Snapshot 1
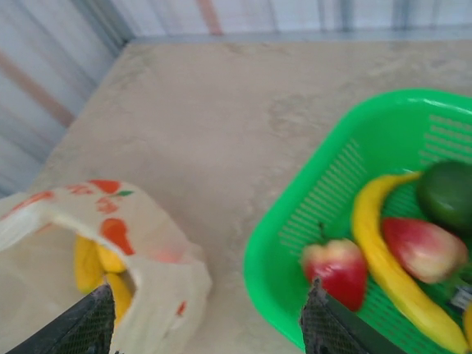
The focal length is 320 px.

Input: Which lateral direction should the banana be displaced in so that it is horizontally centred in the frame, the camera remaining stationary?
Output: Left
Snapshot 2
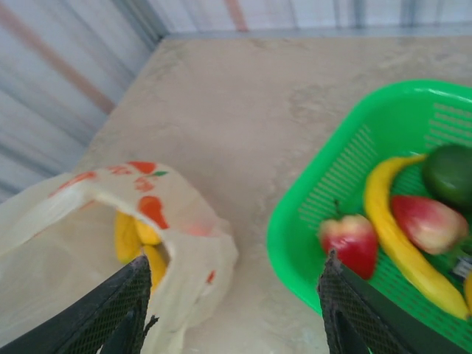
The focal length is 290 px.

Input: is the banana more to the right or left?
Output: Right
